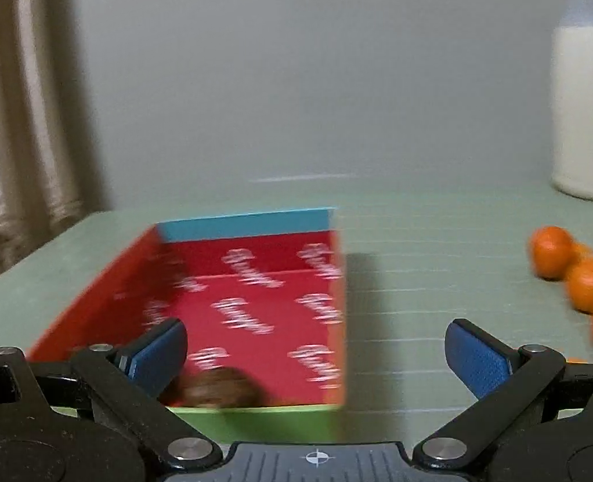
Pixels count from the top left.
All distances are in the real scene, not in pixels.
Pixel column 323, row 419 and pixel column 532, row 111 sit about fifty-seven centimetres from each other.
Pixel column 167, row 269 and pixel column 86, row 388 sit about thirty-three centimetres from each other.
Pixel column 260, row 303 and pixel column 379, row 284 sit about ten centimetres from each other.
